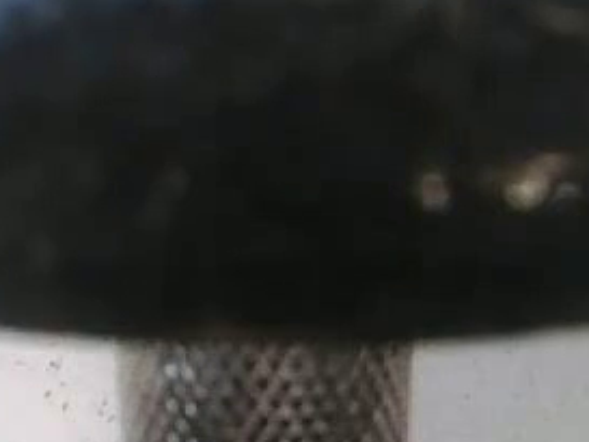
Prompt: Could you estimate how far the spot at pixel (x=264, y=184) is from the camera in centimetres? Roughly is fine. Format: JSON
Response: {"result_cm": 8}

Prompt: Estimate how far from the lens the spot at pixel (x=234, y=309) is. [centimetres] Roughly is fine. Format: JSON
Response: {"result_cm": 8}

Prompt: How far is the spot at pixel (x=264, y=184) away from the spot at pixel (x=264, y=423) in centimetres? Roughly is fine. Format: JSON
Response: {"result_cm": 2}

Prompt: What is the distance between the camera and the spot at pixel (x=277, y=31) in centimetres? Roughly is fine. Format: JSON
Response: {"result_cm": 8}

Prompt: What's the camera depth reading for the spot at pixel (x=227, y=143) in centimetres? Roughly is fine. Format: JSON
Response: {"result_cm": 8}

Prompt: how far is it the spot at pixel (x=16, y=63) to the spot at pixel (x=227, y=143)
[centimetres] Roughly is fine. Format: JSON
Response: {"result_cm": 2}

